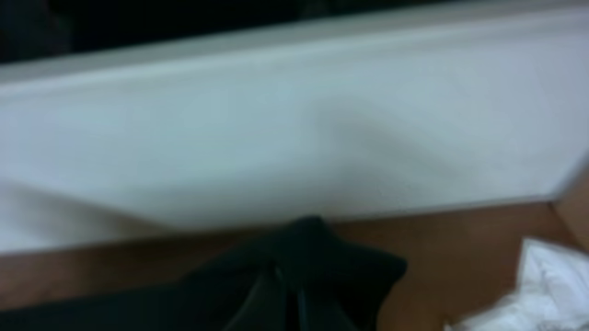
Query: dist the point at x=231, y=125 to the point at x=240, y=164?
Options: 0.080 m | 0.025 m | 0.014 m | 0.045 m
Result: 0.080 m
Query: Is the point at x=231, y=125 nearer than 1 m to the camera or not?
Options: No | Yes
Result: Yes
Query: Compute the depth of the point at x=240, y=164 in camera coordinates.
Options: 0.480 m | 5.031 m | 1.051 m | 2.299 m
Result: 0.480 m
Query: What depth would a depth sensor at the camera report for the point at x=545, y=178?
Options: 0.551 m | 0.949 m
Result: 0.551 m
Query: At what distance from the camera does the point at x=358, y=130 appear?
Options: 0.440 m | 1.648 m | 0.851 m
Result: 0.440 m
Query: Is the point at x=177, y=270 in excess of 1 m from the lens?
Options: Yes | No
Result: No
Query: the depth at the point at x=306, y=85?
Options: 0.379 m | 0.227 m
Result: 0.379 m
